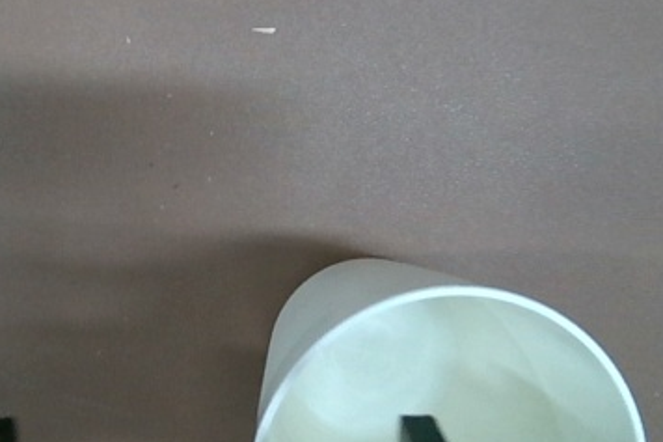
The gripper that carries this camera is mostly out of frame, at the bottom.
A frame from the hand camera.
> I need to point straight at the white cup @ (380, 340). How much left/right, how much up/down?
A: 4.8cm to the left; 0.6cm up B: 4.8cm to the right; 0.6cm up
B
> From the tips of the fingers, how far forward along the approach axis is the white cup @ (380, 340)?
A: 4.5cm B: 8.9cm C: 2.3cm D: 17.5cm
A
